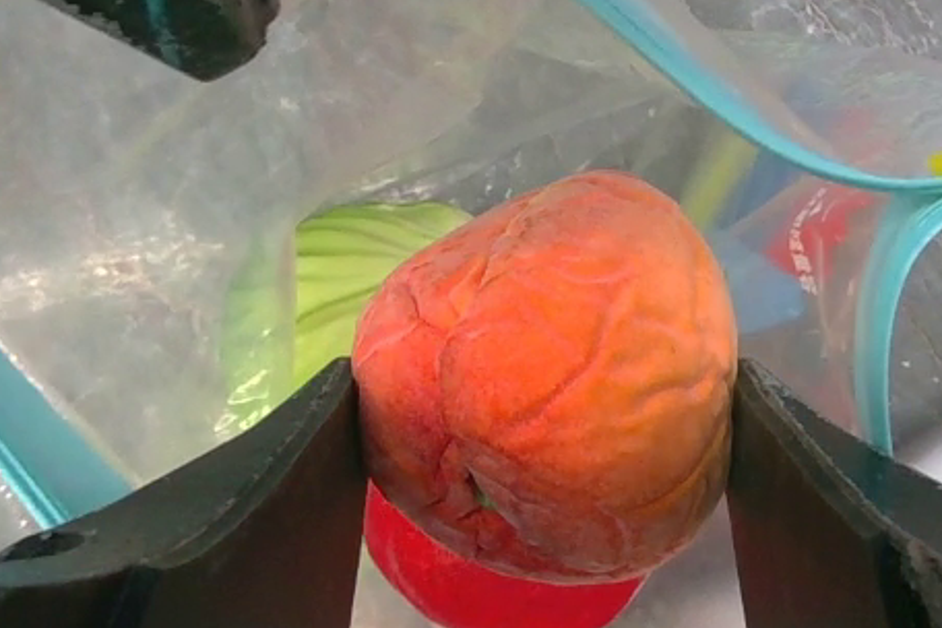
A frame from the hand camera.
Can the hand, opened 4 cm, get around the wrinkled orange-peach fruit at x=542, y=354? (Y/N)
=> N
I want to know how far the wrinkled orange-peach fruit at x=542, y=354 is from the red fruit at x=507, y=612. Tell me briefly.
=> From the wrinkled orange-peach fruit at x=542, y=354 to the red fruit at x=507, y=612 it is 9.6 cm.
